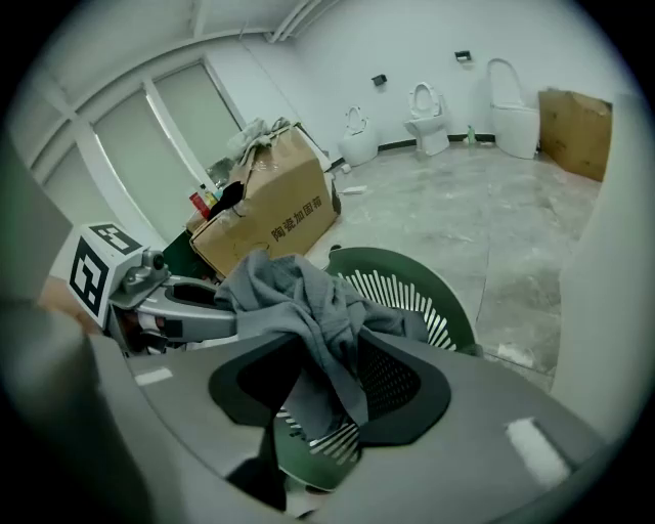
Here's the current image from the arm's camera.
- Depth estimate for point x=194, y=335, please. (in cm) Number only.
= 9.7
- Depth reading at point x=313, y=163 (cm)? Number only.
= 74.1
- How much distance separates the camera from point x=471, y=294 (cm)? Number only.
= 36.8
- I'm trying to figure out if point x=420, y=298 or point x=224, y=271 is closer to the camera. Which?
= point x=420, y=298
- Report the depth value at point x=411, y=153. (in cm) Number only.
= 151.2
